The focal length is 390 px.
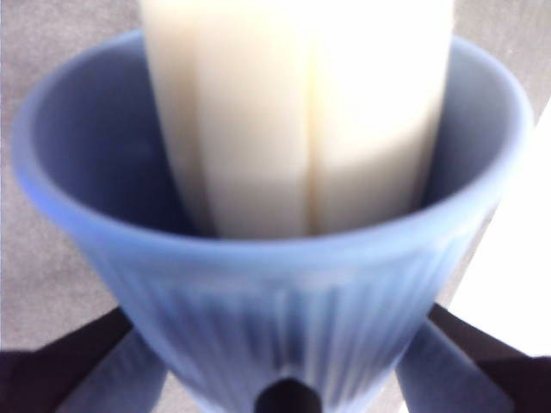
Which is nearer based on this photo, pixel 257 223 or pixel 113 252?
pixel 113 252

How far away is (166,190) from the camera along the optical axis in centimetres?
10.7

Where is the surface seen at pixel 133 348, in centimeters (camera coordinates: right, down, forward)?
(-3.0, 2.9, 7.9)

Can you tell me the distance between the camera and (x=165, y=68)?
8.7 cm

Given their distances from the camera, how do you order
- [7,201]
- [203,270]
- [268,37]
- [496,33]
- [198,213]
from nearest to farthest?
[203,270]
[268,37]
[198,213]
[7,201]
[496,33]

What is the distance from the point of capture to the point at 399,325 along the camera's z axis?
7.2 centimetres

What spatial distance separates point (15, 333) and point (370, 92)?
192mm

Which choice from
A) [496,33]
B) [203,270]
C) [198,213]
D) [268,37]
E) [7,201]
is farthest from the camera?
[496,33]

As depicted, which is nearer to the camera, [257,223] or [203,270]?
[203,270]

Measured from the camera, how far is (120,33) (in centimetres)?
15.4

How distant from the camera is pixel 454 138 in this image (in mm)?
86

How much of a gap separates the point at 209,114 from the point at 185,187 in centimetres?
2.3

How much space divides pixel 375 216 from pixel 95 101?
69 mm

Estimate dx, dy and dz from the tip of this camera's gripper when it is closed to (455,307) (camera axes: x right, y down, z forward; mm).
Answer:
(309, 157, 560)

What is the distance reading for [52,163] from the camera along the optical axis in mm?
67

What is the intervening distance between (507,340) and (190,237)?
26.90 inches

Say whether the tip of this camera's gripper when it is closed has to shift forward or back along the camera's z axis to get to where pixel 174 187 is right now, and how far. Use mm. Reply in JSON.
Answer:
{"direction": "back", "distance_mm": 27}

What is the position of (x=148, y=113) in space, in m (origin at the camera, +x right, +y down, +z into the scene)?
(-0.034, -0.023, 0.098)

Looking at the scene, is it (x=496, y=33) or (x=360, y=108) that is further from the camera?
(x=496, y=33)

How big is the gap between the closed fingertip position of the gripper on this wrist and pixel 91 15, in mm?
120

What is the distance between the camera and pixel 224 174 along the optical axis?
86 mm

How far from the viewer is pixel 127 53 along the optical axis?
0.088 m

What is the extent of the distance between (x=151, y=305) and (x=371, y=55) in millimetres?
63

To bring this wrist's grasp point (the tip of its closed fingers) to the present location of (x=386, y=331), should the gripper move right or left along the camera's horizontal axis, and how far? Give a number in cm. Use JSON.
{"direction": "right", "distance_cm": 1.9}

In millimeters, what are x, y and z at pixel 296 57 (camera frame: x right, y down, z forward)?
(3, -29, 76)

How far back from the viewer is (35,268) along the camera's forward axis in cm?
17.3

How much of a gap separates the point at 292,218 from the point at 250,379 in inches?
1.35
